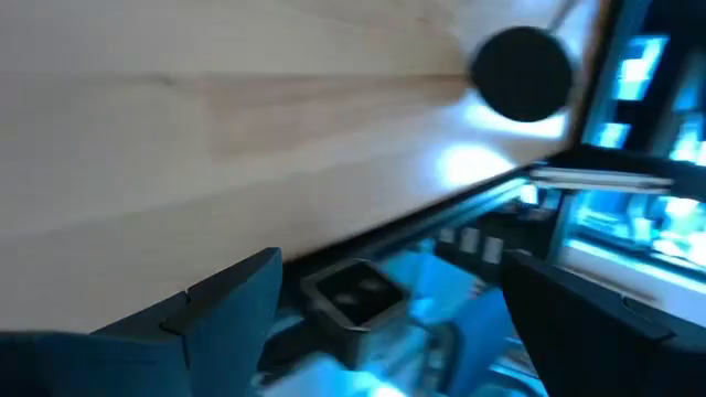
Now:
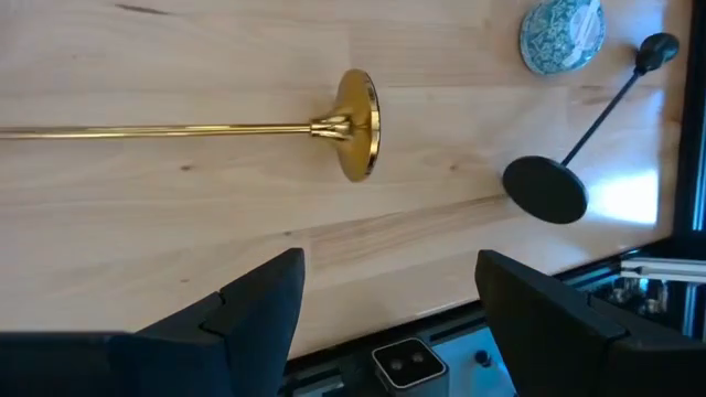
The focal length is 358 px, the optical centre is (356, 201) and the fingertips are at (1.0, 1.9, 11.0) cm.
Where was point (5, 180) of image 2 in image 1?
out of view
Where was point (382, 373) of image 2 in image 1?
[323, 310]
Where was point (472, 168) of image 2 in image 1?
[442, 28]
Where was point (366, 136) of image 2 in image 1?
out of view
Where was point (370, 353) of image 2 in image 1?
[299, 283]
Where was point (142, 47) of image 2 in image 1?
out of view
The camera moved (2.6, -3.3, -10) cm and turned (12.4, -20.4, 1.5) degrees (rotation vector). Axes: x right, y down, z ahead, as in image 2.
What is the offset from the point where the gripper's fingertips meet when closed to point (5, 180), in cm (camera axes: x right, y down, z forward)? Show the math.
In image 1: out of view, so can't triangulate
Estimated depth ≈ 17.8 cm
Right of the camera ≈ -17.6 cm
Down from the camera ≈ -1.1 cm
Offset = (right, down, depth) − fingertips = (-17.6, -1.1, 17.8) − (1.0, 1.9, 11.0) = (-18.6, -3.0, 6.8) cm
Would closing now pinch that exact spot? no
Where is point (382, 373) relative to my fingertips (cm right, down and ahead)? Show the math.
In image 1: (323, 310)
Lens distortion: small
With the camera's turn undone = (323, 310) rotated by (-12.4, 20.4, -1.5) degrees = (461, 408)
Disparity in x = 461 − 382 = 79 px
Pixels from centre = 461 − 356 = 105 px
Depth = (focal length × move right − pixels from centre × move ahead) ÷ disparity = (358 × 2.6 − 105 × (-10)) ÷ 79 = (930.8 − (-1050)) ÷ 79 = 1980.8 ÷ 79 = 25.1 cm
Right of the camera = (x − centre x) × depth ÷ focal length = (382 − 356) × 25.1 ÷ 358 = 1.8 cm
Down from the camera = (y − centre y) × depth ÷ focal length = (373 − 201) × 25.1 ÷ 358 = 12.1 cm
Offset = (right, down, depth) − fingertips = (1.8, 12.1, 25.1) − (1.0, 1.9, 11.0) = (0.8, 10.2, 14.1) cm
Would closing now pinch that exact spot? no
